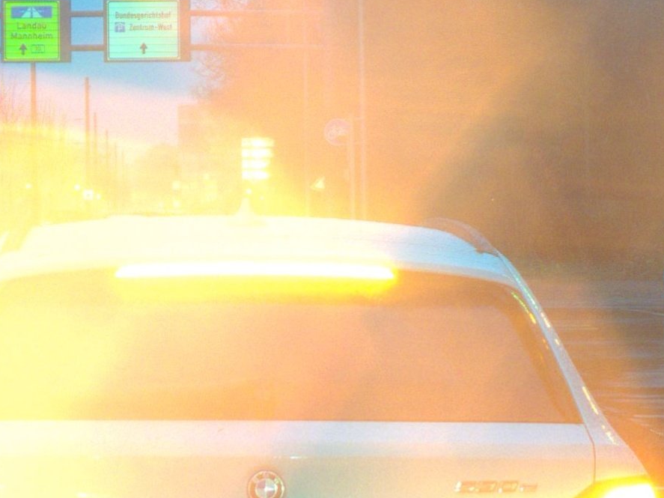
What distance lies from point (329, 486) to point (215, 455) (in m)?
0.22

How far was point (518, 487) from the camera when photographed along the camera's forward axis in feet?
16.1

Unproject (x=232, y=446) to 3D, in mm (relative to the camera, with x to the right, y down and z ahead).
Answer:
(-189, 373, 4874)

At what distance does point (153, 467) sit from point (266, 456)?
22 cm

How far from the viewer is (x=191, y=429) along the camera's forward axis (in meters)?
4.87

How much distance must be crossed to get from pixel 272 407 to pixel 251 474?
0.13 m

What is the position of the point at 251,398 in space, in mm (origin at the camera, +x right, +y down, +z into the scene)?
(-152, 282, 4879)

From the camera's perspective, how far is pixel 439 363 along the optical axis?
16.3 ft

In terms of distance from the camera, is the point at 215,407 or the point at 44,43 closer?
the point at 215,407

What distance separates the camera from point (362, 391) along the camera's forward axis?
4904mm

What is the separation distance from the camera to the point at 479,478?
490 centimetres

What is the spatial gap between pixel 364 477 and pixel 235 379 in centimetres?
31

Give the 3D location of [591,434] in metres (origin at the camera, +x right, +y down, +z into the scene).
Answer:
(0.50, 0.35, 4.93)

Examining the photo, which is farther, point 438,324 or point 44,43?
point 44,43

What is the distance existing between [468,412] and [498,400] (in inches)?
2.5

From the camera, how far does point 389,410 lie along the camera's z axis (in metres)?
4.90

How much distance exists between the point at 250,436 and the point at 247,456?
5 cm

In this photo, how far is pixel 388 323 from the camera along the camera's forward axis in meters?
4.89

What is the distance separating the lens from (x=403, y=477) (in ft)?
16.0

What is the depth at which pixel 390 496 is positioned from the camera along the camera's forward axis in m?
4.88

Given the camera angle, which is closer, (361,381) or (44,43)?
(361,381)
